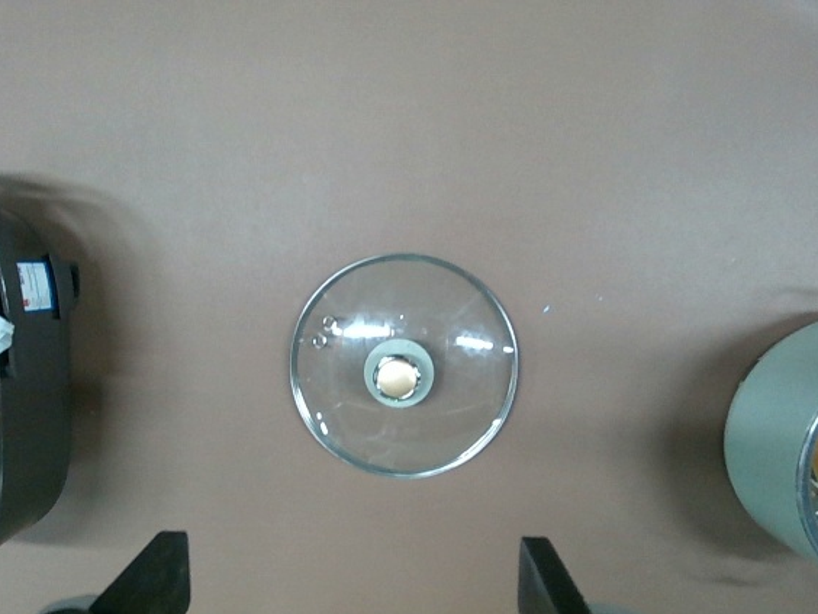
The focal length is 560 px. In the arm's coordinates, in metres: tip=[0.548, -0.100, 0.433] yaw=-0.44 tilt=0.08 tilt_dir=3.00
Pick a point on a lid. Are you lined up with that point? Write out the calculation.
Lid: pixel (403, 363)
Going straight down, the gripper lands at: (409, 374)
Gap right in the image ≈ -0.005 m
Gap up in the image ≈ 0.011 m
Image right, in the arm's axes = (cos(yaw), sin(yaw)) = (cos(-0.44), sin(-0.44)) = (0.905, -0.426)
Image up, in the arm's axes = (-sin(yaw), cos(yaw)) = (0.426, 0.905)
Move = gap right × image right + gap up × image up = -0.005 × (0.905, -0.426) + 0.011 × (0.426, 0.905) = (0.000, 0.012) m
Target = tip + move = (0.548, -0.100) + (0.000, 0.012) = (0.548, -0.088) m
Length of the move = √(0.000² + 0.012²) = 0.012 m
Lined up (within 0.02 m)? 0.012 < 0.02, so yes
